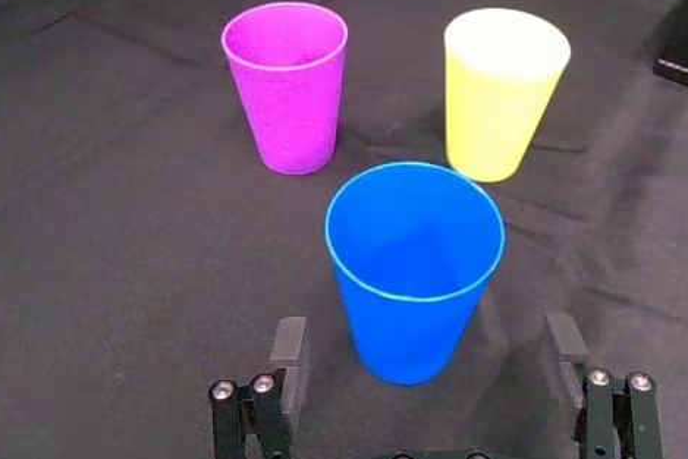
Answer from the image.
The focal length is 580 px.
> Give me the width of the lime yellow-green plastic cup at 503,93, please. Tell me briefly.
Something like 5.6 centimeters.
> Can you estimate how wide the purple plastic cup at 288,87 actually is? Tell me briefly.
Looks like 5.4 centimeters.
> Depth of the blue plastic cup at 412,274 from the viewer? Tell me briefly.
It's roughly 26.8 centimeters from the lens.
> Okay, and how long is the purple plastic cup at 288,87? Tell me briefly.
I'd put the purple plastic cup at 288,87 at 9.6 centimeters.
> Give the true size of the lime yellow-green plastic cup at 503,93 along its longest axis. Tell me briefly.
I'd say 9.5 centimeters.
